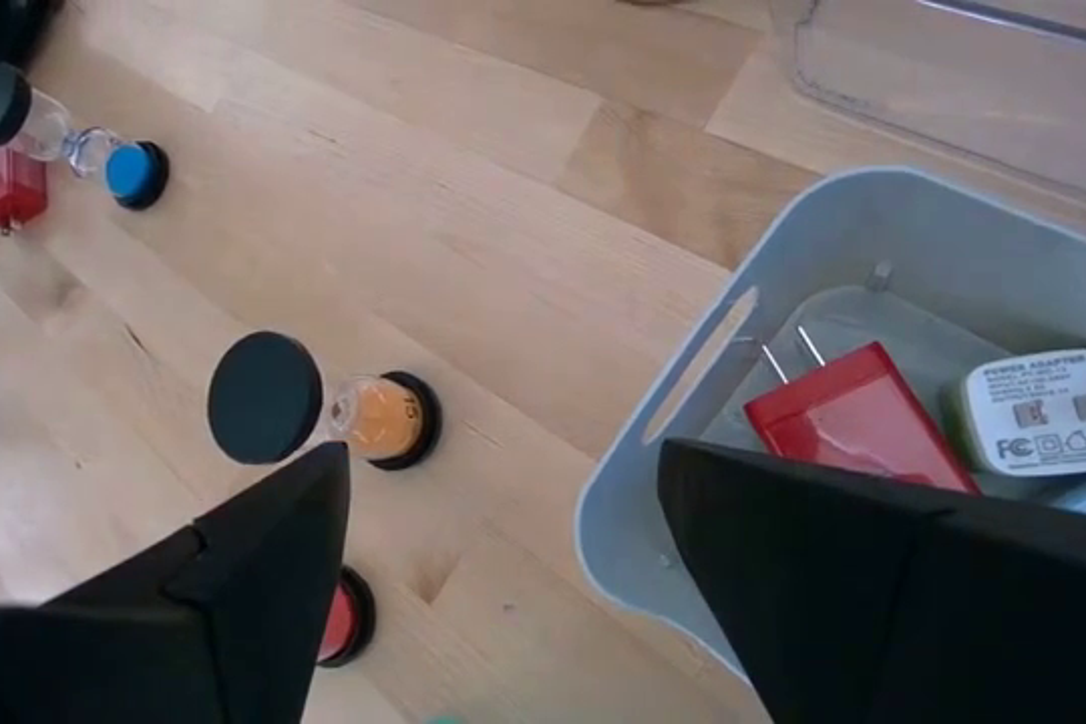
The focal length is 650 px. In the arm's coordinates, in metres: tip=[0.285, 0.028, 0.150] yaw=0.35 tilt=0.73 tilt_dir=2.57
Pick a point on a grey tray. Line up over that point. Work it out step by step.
Grey tray: at (694, 403)
Going straight down, the gripper lands at: (649, 481)
Gap right in the image ≈ 0.013 m
Gap up in the image ≈ 0.026 m
Image right, in the arm's axes = (cos(yaw), sin(yaw)) = (cos(0.35), sin(0.35)) = (0.939, 0.343)
Image up, in the arm's axes = (-sin(yaw), cos(yaw)) = (-0.343, 0.939)
Move = gap right · image right + gap up · image up = 0.013 · (0.939, 0.343) + 0.026 · (-0.343, 0.939) = (0.003, 0.029) m
New position = tip + move = (0.285, 0.028) + (0.003, 0.029) = (0.288, 0.057) m
Length of the move = √(0.003² + 0.029²) = 0.029 m
Lined up to begin with (within 0.02 m)? 0.029 ≥ 0.02, so no
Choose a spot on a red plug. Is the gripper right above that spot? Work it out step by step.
Red plug: at (847, 411)
Going straight down, the gripper lands at: (649, 481)
Gap right in the image ≈ 0.057 m
Gap up in the image ≈ 0.022 m
Image right, in the arm's axes = (cos(yaw), sin(yaw)) = (cos(0.35), sin(0.35)) = (0.939, 0.343)
Image up, in the arm's axes = (-sin(yaw), cos(yaw)) = (-0.343, 0.939)
Move = gap right · image right + gap up · image up = 0.057 · (0.939, 0.343) + 0.022 · (-0.343, 0.939) = (0.046, 0.040) m
New position = tip + move = (0.285, 0.028) + (0.046, 0.040) = (0.331, 0.068) m
Length of the move = √(0.046² + 0.040²) = 0.061 m
Lined up (within 0.02 m)? 0.061 ≥ 0.02, so no
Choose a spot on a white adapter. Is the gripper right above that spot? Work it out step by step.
White adapter: at (1038, 411)
Going straight down, the gripper lands at: (649, 481)
Gap right in the image ≈ 0.101 m
Gap up in the image ≈ 0.018 m
Image right, in the arm's axes = (cos(yaw), sin(yaw)) = (cos(0.35), sin(0.35)) = (0.939, 0.343)
Image up, in the arm's axes = (-sin(yaw), cos(yaw)) = (-0.343, 0.939)
Move = gap right · image right + gap up · image up = 0.101 · (0.939, 0.343) + 0.018 · (-0.343, 0.939) = (0.089, 0.052) m
New position = tip + move = (0.285, 0.028) + (0.089, 0.052) = (0.374, 0.080) m
Length of the move = √(0.089² + 0.052²) = 0.103 m
Lined up (within 0.02 m)? 0.103 ≥ 0.02, so no
